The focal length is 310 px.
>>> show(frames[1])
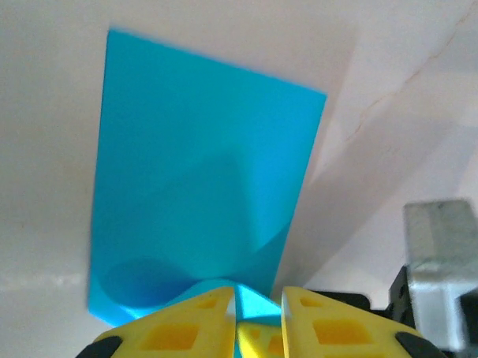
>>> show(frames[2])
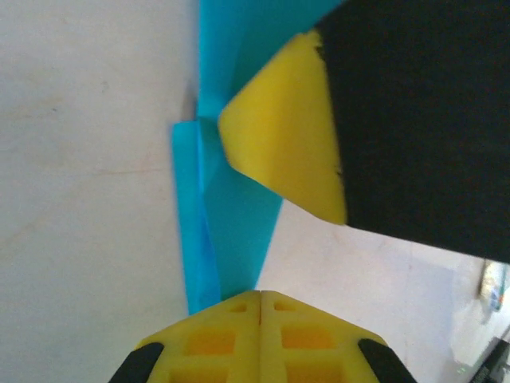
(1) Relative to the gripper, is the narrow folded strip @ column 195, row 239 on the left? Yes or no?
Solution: yes
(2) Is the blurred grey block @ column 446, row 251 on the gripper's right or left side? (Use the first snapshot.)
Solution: right
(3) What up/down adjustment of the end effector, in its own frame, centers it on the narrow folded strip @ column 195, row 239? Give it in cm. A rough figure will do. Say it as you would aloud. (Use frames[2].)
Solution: up: two centimetres
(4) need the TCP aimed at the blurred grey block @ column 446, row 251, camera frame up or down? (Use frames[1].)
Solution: up
